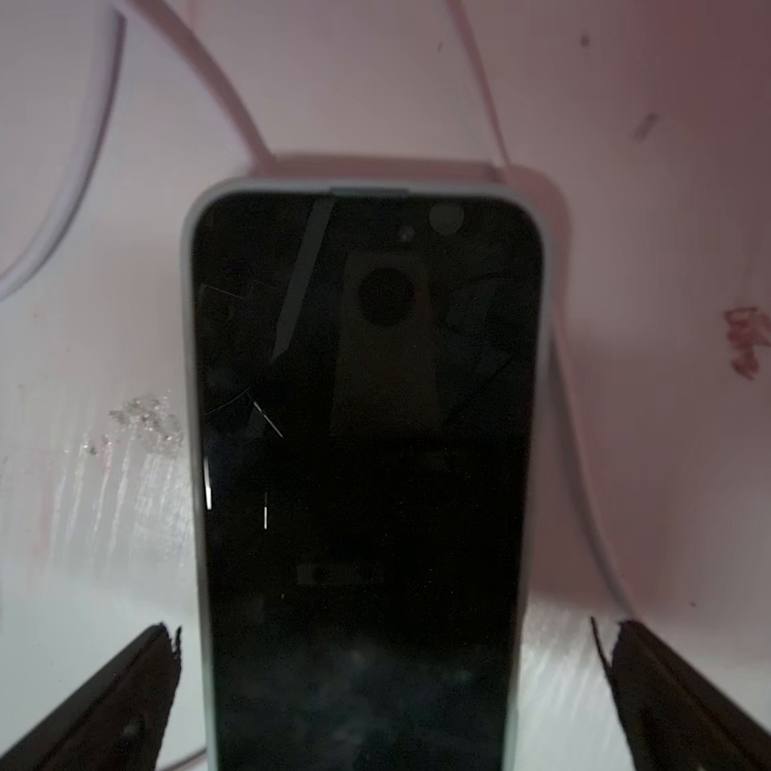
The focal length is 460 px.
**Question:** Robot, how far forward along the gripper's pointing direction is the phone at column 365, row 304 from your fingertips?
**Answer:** Counting only the direction the gripper points, the phone at column 365, row 304 is ahead of the jaw tips by 0.032 metres.

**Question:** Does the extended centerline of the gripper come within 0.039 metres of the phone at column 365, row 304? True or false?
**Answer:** false

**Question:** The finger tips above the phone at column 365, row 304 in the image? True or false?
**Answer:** False.

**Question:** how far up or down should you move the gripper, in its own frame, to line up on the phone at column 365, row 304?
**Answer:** The up/down offset of the phone at column 365, row 304 from the tool axis, in the end effector's frame, is 0.060 metres up.

